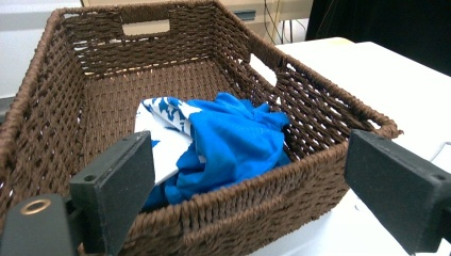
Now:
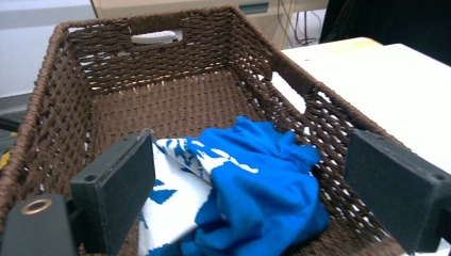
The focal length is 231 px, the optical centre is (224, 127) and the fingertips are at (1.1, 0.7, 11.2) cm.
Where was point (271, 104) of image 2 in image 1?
[249, 83]
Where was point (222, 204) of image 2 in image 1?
[200, 147]
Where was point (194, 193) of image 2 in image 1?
[176, 144]
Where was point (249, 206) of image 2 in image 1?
[223, 148]
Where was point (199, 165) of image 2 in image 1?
[181, 118]
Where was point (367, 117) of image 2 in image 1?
[323, 77]
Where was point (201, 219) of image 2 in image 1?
[182, 163]
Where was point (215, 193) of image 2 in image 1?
[194, 144]
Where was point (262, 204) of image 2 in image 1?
[235, 150]
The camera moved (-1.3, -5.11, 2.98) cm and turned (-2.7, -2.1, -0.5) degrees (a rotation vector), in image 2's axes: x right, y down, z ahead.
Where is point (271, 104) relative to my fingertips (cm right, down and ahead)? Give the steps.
Match in image 1: (249, 83)
Lens distortion: small
Corrected for the turn = (249, 83) rotated by (2.7, 2.1, 0.5) degrees = (258, 72)
Shift in y = 72 − 104 = -32 px
Pixels from centre = 72 − 127 = -55 px
Depth = (focal length × move down − pixels from centre × move ahead) ÷ shift = (231 × (-5.11) − (-55) × 2.98) ÷ (-32) = (-1180.41 − (-163.9)) ÷ (-32) = -1016.51 ÷ (-32) = 31.8 cm
Right of the camera = (x − centre x) × depth ÷ focal length = (271 − 224) × 31.8 ÷ 231 = 6.5 cm
Down from the camera = (y − centre y) × depth ÷ focal length = (104 − 127) × 31.8 ÷ 231 = -3.2 cm
From the fingertips = (right, down, depth) − fingertips = (6.5, -3.2, 31.8) − (1.1, 0.7, 11.2) = (5.4, -3.9, 20.6) cm
Would closing now pinch that exact spot? no
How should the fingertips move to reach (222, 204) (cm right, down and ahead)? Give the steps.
Match in image 1: (200, 147)
Lens distortion: small
Corrected for the turn = (200, 147) rotated by (2.7, 2.1, 0.5) degrees = (208, 136)
Shift in y = 136 − 204 = -68 px
Pixels from centre = 136 − 127 = 9 px
Depth = (focal length × move down − pixels from centre × move ahead) ÷ shift = (231 × (-5.11) − 9 × 2.98) ÷ (-68) = (-1180.41 − 26.82) ÷ (-68) = -1207.23 ÷ (-68) = 17.8 cm
Right of the camera = (x − centre x) × depth ÷ focal length = (222 − 224) × 17.8 ÷ 231 = -0.2 cm
Down from the camera = (y − centre y) × depth ÷ focal length = (204 − 127) × 17.8 ÷ 231 = 5.9 cm
From the fingertips = (right, down, depth) − fingertips = (-0.2, 5.9, 17.8) − (1.1, 0.7, 11.2) = (-1.3, 5.2, 6.6) cm
Would closing now pinch that exact spot? no
